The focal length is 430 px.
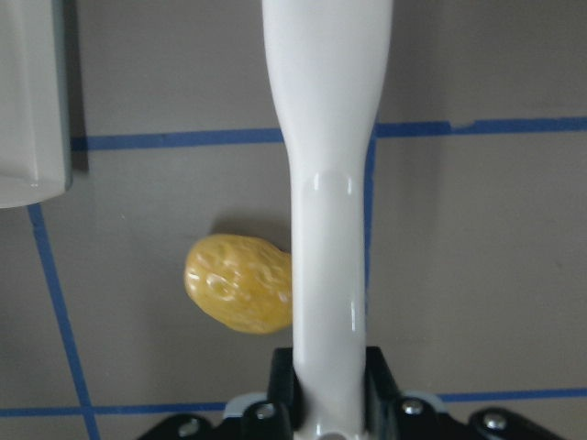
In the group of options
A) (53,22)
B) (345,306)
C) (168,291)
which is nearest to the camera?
(345,306)

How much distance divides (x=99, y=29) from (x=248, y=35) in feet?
0.31

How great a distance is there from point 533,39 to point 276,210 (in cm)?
20.7

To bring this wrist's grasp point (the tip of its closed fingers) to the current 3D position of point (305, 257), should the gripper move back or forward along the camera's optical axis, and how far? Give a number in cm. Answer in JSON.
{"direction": "back", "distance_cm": 1.8}

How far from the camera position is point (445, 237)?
33.1cm

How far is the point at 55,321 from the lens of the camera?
1.151 ft

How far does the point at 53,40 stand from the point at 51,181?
0.10m

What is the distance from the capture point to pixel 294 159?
145mm

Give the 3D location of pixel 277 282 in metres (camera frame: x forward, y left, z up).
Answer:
(0.310, 0.013, -0.045)

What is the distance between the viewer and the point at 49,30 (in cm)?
26.9

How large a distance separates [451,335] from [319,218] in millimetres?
277

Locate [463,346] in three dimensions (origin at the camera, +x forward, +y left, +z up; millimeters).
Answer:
(372, -148, -110)

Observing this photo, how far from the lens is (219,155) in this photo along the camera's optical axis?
30.2cm

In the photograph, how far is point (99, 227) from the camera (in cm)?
32.1

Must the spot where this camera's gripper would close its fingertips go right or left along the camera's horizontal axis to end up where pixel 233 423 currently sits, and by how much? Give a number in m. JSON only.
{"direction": "left", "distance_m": 0.029}

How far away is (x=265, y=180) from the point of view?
309mm

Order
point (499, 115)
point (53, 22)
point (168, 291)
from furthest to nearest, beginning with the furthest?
1. point (168, 291)
2. point (499, 115)
3. point (53, 22)

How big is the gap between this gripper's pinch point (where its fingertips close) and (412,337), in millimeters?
228

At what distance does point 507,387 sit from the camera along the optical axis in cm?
39.0

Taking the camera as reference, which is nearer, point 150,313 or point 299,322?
point 299,322

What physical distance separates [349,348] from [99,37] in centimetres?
25.1

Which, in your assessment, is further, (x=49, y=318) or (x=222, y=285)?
(x=49, y=318)

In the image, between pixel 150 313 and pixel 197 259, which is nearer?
pixel 197 259

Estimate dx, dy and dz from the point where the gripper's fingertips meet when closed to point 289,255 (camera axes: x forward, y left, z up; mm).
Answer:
(167, 16, 32)

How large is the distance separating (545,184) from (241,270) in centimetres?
23.3

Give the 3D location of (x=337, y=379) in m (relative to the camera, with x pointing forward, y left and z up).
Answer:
(0.141, -0.014, -0.053)

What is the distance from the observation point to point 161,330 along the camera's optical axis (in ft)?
1.17
